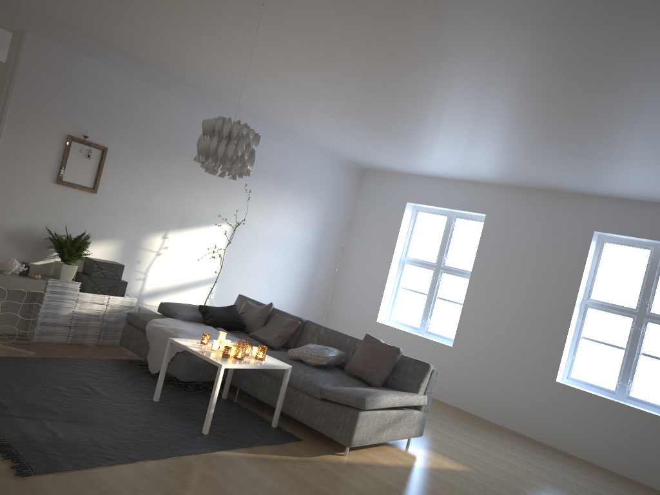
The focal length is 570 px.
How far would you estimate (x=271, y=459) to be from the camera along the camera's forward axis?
3848 millimetres

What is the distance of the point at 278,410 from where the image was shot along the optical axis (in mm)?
4497

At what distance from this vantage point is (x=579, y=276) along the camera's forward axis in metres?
6.32

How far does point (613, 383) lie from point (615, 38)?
450 cm

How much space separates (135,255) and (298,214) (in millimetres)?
2403

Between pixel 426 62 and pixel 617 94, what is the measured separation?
1169mm

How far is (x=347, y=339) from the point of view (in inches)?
212

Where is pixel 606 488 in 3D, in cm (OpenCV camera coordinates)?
(251, 210, 517)

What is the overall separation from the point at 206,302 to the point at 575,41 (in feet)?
15.4

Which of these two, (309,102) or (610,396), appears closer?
(309,102)

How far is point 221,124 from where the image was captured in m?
3.29

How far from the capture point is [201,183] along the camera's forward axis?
650 cm

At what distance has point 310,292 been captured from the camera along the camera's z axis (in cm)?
821

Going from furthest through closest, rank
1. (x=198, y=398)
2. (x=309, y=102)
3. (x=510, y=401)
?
1. (x=510, y=401)
2. (x=309, y=102)
3. (x=198, y=398)

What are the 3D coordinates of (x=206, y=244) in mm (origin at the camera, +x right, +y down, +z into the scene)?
(-1448, -140, 6707)

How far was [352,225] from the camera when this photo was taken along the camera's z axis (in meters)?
8.49

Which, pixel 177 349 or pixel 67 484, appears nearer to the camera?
pixel 67 484

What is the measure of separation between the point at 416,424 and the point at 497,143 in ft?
8.54

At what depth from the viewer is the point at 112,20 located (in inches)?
176

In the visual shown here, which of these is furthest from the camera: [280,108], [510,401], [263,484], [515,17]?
[510,401]

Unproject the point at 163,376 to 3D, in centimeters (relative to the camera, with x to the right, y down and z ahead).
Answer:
(-128, 92, 441)

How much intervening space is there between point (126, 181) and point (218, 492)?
144 inches

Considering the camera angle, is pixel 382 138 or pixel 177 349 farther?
pixel 382 138
